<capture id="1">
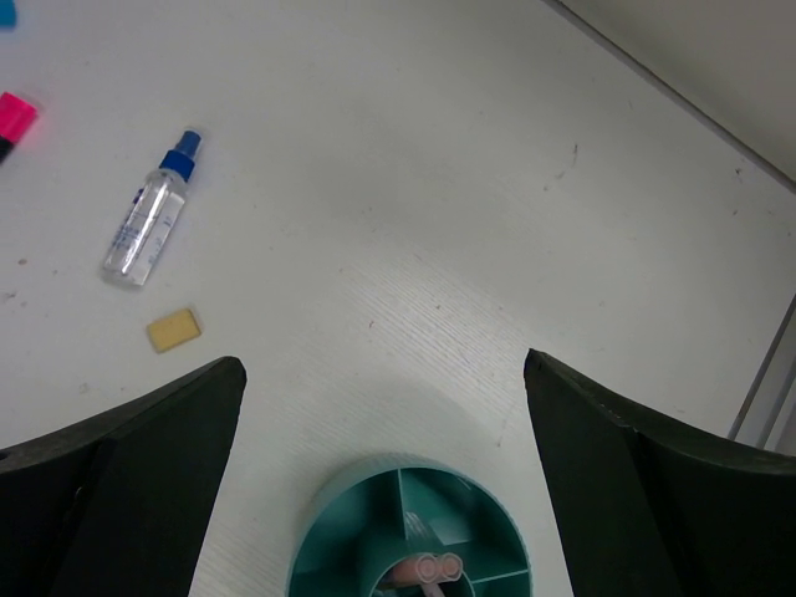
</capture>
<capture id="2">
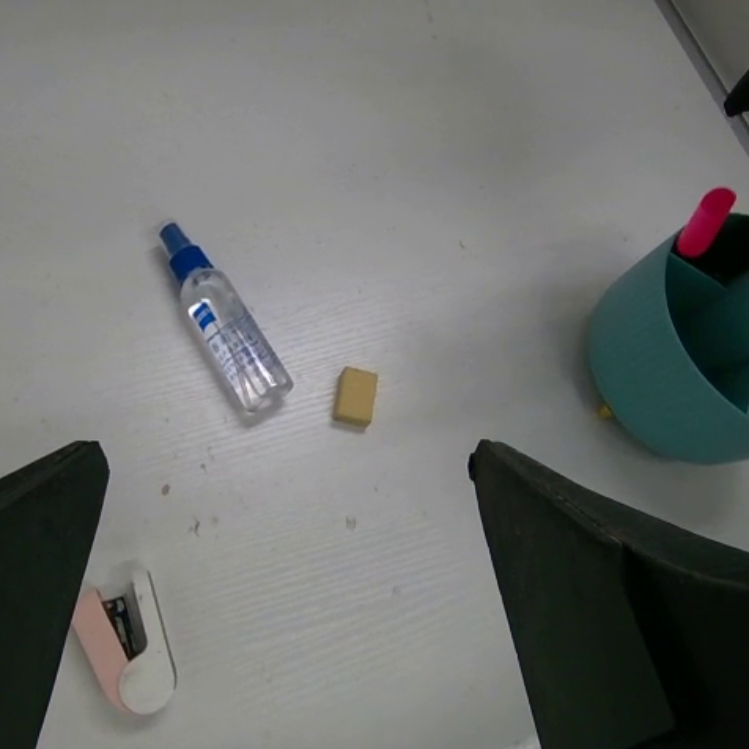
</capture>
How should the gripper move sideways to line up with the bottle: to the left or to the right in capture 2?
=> left
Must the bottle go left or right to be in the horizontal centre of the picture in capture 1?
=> right
